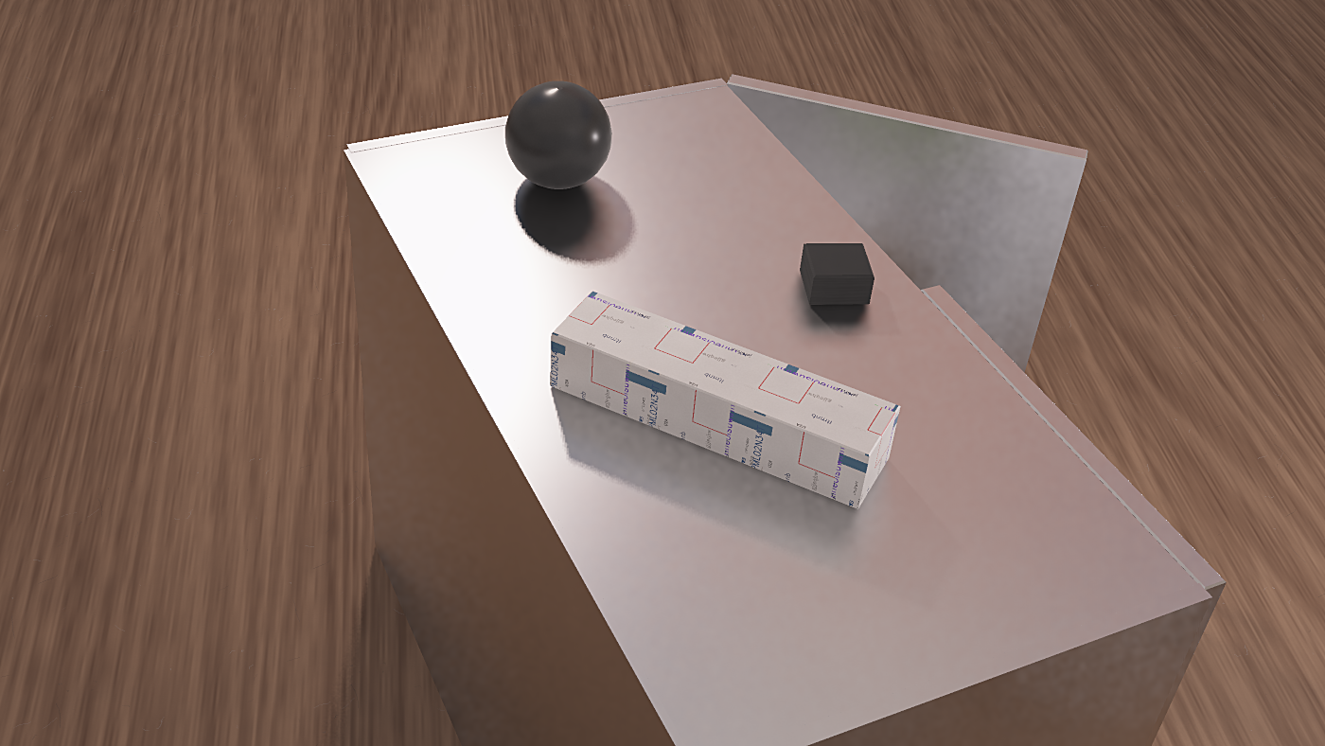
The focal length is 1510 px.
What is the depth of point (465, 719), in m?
1.044
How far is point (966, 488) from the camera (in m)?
0.774
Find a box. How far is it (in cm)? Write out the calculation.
Position in the image: (724, 398)
Edge pixels: (556, 328), (886, 460)
Apparent span = √((886 − 556)² + (460 − 328)²) = 355 px
True span ≈ 18.3 cm
Depth = focal length × true span / apparent span = 1510 × 18.3 / 355 = 77.8 cm
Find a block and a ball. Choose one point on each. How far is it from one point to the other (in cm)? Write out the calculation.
Block: pixel (837, 274), depth ≈ 87.2 cm
Ball: pixel (558, 134), depth ≈ 91.1 cm
Offset in the image plane ≈ 18.4 cm
Depth offset = 91.1 − 87.2 = 3.9 cm
Total distance = √(offset in the image plane² + depth offset²) = √(18.4² + 3.9²) = 18.8 cm
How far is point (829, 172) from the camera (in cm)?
109.7
